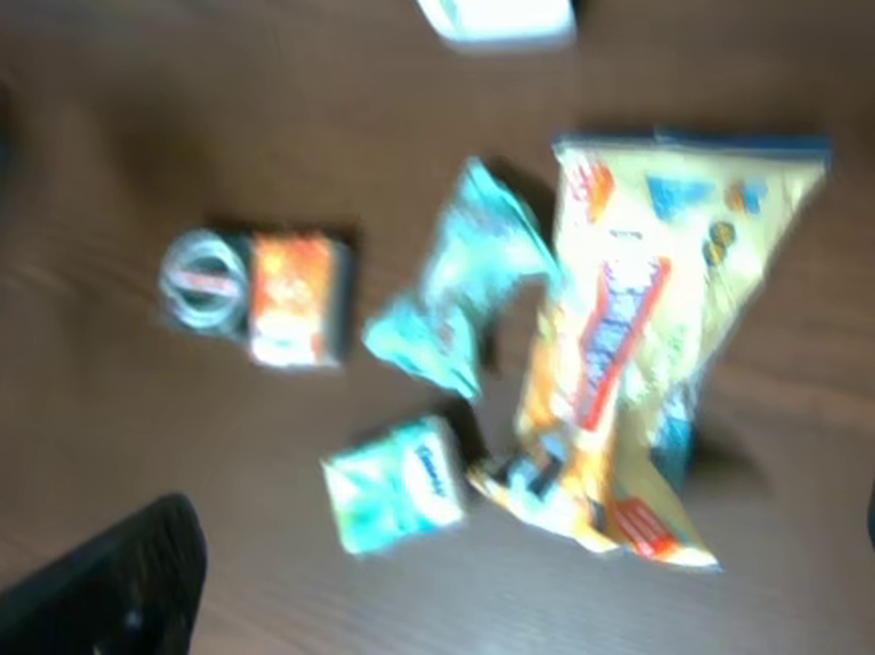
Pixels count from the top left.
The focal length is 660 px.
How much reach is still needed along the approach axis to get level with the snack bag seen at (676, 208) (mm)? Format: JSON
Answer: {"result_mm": 204}
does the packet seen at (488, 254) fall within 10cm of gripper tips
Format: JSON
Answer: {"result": false}
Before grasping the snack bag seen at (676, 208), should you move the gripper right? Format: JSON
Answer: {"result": true}
